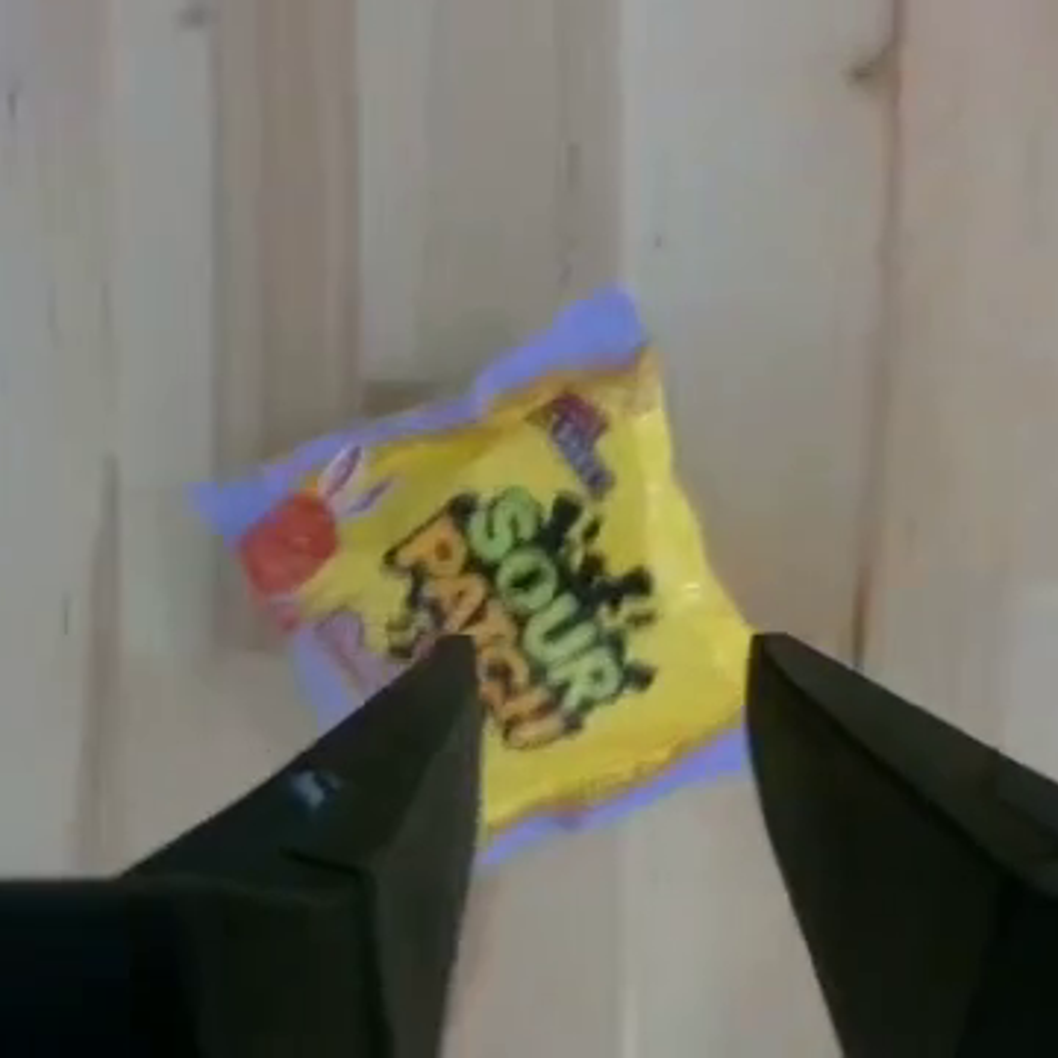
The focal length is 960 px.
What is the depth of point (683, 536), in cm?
14.2
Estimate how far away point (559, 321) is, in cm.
14.3
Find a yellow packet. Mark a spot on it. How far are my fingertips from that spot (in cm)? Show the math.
Where the fingertips would meet: pixel (641, 688), depth ≈ 10.9 cm
Yellow packet: pixel (492, 601), depth ≈ 14.2 cm
Forward = object depth - fingertip depth = 14.2 - 10.9 = 3.3 cm
Right of the fingertips ≈ -1.9 cm
Down from the fingertips ≈ -0.7 cm
Total distance = √(forward² + right² + down²) = √(3.3² + (-1.9)² + (-0.7)²) = 3.9 cm
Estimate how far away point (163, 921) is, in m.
0.034
